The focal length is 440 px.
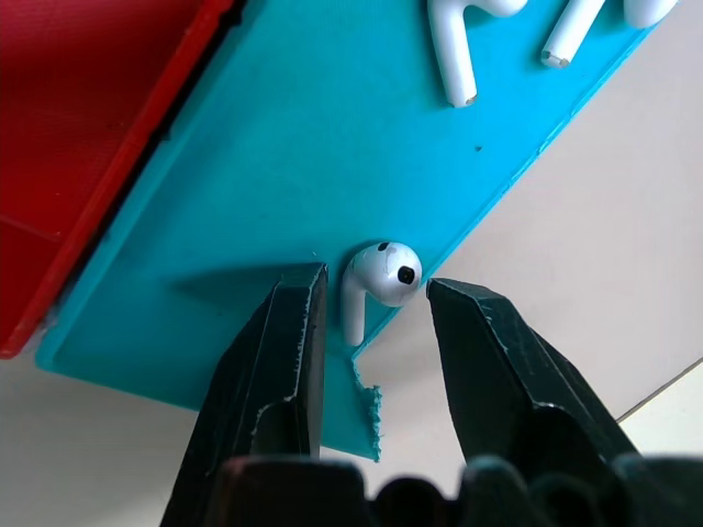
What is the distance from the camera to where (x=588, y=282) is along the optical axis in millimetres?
131

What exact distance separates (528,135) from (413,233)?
3.4cm

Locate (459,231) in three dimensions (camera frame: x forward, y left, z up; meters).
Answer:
(0.106, -0.027, 0.008)

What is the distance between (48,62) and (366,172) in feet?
0.193

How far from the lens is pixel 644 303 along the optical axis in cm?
14.3

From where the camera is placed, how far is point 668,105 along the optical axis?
4.24 inches

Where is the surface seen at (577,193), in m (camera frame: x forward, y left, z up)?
(0.113, -0.060, 0.018)

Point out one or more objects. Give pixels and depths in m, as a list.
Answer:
- teal tray (275, 142): 0.084 m

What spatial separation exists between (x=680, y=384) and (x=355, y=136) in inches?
6.80

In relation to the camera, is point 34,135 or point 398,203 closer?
point 34,135

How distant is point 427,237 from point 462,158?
0.065 feet

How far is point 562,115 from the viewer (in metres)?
0.099

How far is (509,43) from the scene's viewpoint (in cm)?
8.7

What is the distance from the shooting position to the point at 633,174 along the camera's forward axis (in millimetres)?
116

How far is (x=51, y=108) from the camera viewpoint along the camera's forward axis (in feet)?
0.240

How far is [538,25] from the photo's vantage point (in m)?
0.087

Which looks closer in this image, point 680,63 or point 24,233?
point 24,233
